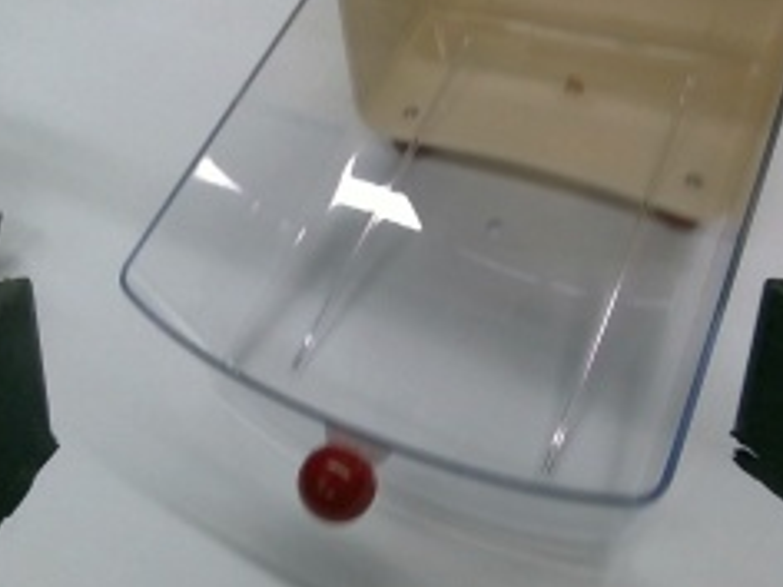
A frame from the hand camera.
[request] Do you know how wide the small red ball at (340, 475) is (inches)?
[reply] 0.7 inches
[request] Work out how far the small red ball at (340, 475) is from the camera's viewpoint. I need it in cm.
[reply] 15.8 centimeters
